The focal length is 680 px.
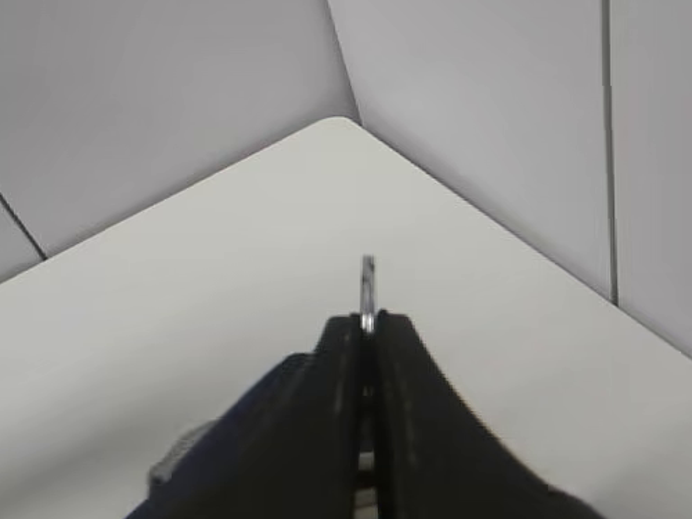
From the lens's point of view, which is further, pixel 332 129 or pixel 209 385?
pixel 332 129

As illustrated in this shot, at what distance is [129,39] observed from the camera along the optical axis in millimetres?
632

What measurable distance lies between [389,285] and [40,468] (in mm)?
269

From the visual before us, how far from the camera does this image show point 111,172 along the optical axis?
68.9 centimetres

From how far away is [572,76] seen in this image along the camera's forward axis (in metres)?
0.377

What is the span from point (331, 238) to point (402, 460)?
0.511m

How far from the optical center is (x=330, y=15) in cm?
71.1

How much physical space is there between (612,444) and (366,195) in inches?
12.54

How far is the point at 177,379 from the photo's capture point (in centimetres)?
50.8

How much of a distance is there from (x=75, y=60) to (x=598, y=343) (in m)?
0.505

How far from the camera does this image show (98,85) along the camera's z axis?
2.100ft

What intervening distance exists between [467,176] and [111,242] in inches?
13.96

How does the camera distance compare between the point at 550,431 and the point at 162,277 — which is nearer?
the point at 550,431

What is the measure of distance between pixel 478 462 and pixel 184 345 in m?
0.482

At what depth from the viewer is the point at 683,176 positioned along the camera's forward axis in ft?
1.103

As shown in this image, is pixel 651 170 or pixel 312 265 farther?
pixel 312 265

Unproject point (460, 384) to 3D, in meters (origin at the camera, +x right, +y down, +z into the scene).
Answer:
(0.072, 0.078, 0.432)

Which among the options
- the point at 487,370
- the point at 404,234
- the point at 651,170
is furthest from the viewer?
the point at 404,234

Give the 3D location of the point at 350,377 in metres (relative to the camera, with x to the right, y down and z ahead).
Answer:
(0.001, 0.016, 0.094)

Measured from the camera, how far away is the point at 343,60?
0.738 m

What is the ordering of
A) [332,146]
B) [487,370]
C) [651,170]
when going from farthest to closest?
1. [332,146]
2. [487,370]
3. [651,170]

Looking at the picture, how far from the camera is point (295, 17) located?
0.695 metres

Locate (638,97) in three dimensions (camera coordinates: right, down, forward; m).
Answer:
(0.149, -0.082, 0.337)
